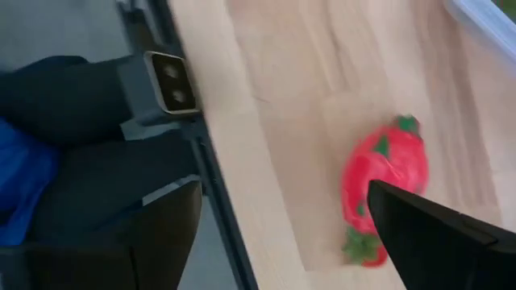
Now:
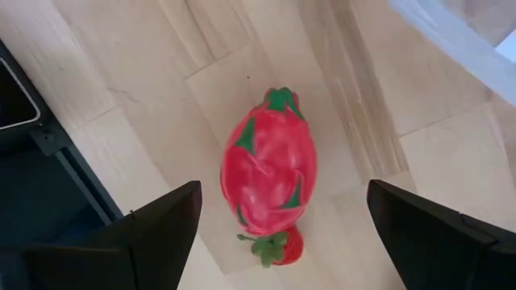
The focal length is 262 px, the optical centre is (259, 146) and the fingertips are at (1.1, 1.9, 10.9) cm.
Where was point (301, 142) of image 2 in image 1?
[421, 159]
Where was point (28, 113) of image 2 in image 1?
[189, 105]
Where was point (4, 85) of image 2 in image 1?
[180, 80]
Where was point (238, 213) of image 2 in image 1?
[361, 205]
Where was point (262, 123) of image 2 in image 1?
[394, 138]
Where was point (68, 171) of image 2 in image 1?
[196, 157]
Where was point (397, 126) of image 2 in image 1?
[492, 163]
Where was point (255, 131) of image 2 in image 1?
[389, 143]
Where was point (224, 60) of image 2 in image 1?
[355, 90]
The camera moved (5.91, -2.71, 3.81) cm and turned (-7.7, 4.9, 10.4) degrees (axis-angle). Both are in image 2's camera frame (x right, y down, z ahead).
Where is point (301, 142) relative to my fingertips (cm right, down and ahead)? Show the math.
Same point in image 1: (421, 159)
Lens distortion: small
Without the rotation = (421, 159) rotated by (7.7, -4.9, -10.4) degrees = (390, 98)
Parallax in x = 390 - 301 = 89 px
Pixels from centre = 390 - 259 = 131 px
Depth = (focal length * move right - pixels from centre * move ahead) / parallax = (262 * 5.91 - 131 * 3.81) / 89 = (1548.42 - 499.11) / 89 = 1049.31 / 89 = 11.8 cm
Right of the camera = (x - centre x) * depth / focal length = (301 - 259) * 11.8 / 262 = 1.9 cm
Down from the camera = (y - centre y) * depth / focal length = (142 - 146) * 11.8 / 262 = -0.2 cm
From the fingertips = (right, down, depth) - fingertips = (1.9, -0.2, 11.8) - (1.1, 1.9, 10.9) = (0.8, -2.1, 0.9) cm
Between the fingers? no
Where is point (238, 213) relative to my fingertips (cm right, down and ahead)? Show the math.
Same point in image 1: (361, 205)
Lens distortion: small
Without the rotation = (361, 205) rotated by (7.7, -4.9, -10.4) degrees = (340, 151)
Parallax in x = 340 - 238 = 102 px
Pixels from centre = 340 - 259 = 81 px
Depth = (focal length * move right - pixels from centre * move ahead) / parallax = (262 * 5.91 - 81 * 3.81) / 102 = (1548.42 - 308.61) / 102 = 1239.81 / 102 = 12.2 cm
Right of the camera = (x - centre x) * depth / focal length = (238 - 259) * 12.2 / 262 = -1.0 cm
Down from the camera = (y - centre y) * depth / focal length = (213 - 146) * 12.2 / 262 = 3.1 cm
From the fingertips = (right, down, depth) - fingertips = (-1.0, 3.1, 12.2) - (1.1, 1.9, 10.9) = (-2.1, 1.2, 1.3) cm
Between the fingers? maybe
